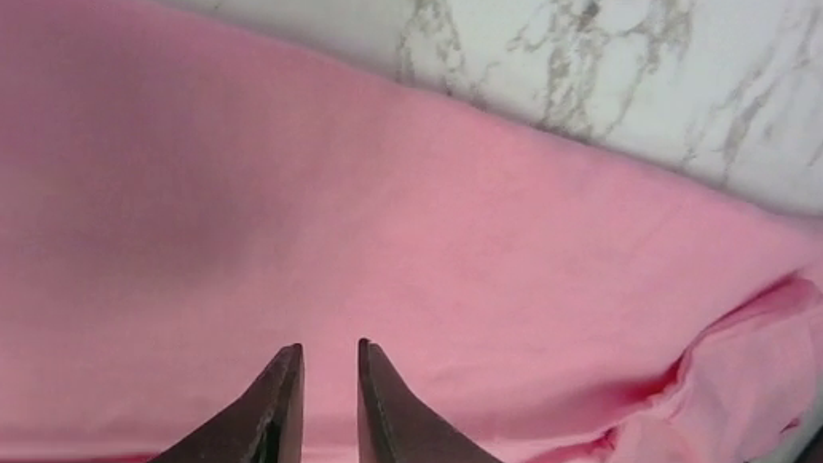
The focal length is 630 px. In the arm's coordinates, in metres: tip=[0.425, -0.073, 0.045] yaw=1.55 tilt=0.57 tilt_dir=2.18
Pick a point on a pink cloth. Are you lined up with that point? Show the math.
Pink cloth: at (93, 195)
Going straight down, the gripper lands at: (268, 288)
Error right in the image ~ -0.041 m
Error up in the image ~ 0.037 m
Image right, in the arm's axes = (cos(yaw), sin(yaw)) = (cos(1.55), sin(1.55)) = (0.021, 1.000)
Image up, in the arm's axes = (-sin(yaw), cos(yaw)) = (-1.000, 0.021)
Move = error right * image right + error up * image up = -0.041 * (0.021, 1.000) + 0.037 * (-1.000, 0.021) = (-0.038, -0.040) m
New position = tip + move = (0.425, -0.073) + (-0.038, -0.040) = (0.387, -0.113) m
Length of the move = sqrt((-0.038)**2 + (-0.040)**2) = 0.055 m
Lined up (within 0.02 m)? 0.055 >= 0.02, so no
